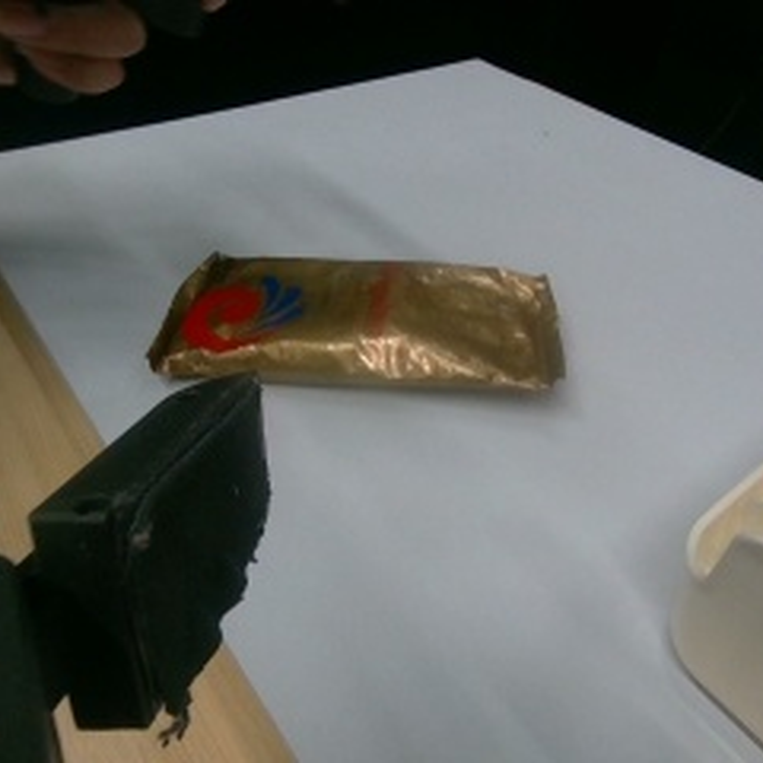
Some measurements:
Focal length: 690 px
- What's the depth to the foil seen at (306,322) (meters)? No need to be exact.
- Its depth is about 0.33 meters.
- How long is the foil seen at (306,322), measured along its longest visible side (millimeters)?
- My estimate is 197 millimeters.
